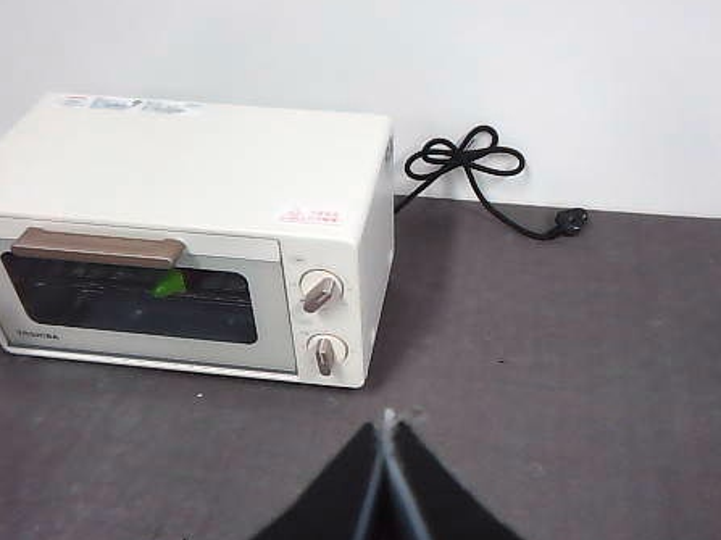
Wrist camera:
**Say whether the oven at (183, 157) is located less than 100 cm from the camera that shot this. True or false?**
True

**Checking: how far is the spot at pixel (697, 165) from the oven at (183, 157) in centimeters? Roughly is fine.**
61 cm

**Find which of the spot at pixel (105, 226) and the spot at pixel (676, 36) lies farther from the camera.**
The spot at pixel (676, 36)

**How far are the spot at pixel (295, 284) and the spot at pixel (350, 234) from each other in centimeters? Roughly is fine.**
7 cm

